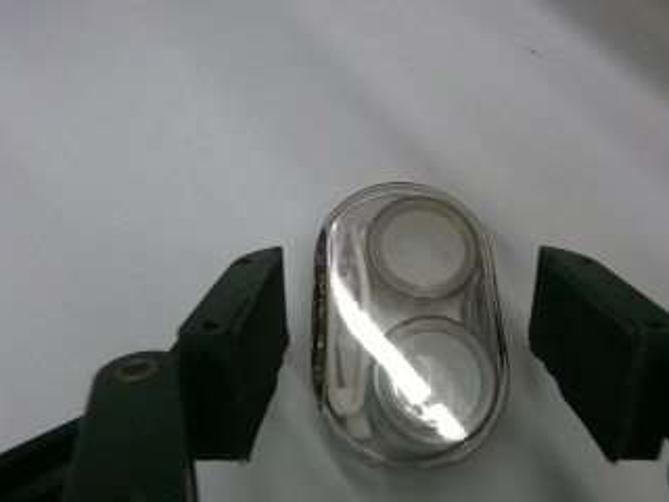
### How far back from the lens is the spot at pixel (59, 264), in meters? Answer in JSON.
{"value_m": 0.122}

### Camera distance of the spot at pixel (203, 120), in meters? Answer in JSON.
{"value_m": 0.141}

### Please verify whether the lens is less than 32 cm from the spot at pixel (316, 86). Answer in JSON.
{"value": true}

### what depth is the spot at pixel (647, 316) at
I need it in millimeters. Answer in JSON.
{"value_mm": 64}

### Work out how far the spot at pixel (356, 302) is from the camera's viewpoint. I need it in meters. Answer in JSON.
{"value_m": 0.097}

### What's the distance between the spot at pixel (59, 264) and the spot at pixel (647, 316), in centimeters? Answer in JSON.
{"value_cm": 13.1}

